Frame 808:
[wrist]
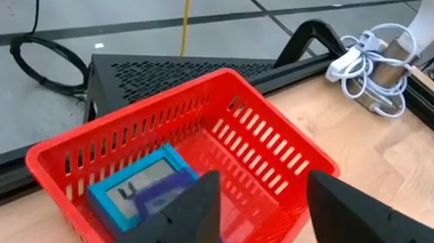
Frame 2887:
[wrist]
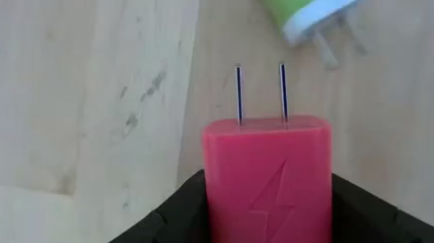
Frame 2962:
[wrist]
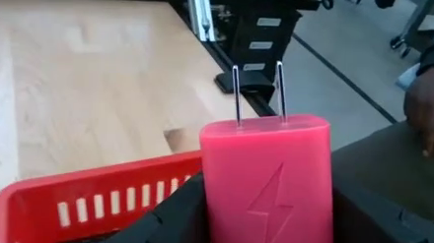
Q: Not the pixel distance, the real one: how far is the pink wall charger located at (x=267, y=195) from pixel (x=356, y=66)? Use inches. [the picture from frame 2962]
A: 101.1 inches.
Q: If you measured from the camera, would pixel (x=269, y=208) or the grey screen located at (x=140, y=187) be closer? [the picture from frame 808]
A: The grey screen located at (x=140, y=187).
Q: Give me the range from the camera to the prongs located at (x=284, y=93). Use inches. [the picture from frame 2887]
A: 5.4 inches.
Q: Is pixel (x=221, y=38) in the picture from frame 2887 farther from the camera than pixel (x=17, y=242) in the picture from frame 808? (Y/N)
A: N.
